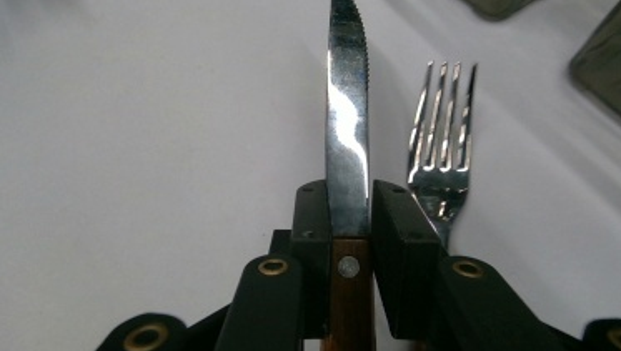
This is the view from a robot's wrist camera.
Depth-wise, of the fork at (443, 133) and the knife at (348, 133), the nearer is the knife.
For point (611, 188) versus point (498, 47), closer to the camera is point (611, 188).
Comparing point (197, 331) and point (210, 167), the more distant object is point (210, 167).
